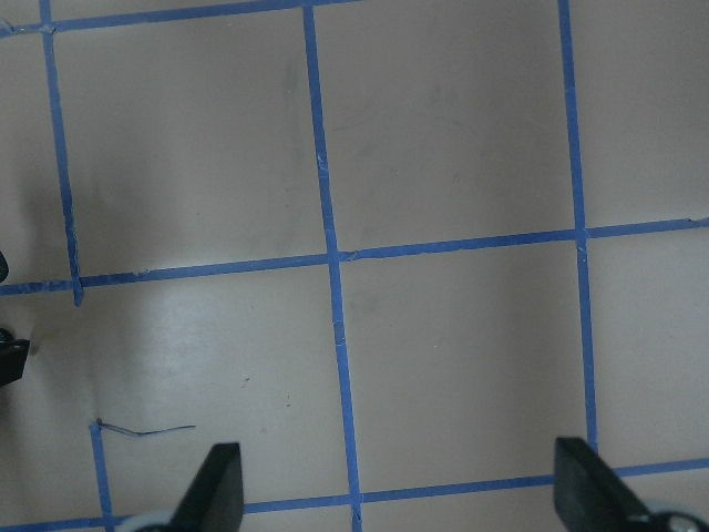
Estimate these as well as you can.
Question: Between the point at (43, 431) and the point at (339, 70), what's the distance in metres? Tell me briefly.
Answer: Straight line: 0.452m.

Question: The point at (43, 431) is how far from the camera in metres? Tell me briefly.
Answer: It's about 0.503m away.

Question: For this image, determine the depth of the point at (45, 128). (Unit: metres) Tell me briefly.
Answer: 0.483m or so.

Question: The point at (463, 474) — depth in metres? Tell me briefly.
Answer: About 0.510m.

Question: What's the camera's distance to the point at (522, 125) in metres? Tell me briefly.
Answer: Its depth is about 0.487m.

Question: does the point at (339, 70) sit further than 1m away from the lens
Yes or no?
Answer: No

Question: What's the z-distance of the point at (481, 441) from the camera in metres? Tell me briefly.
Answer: It's roughly 0.508m from the lens.

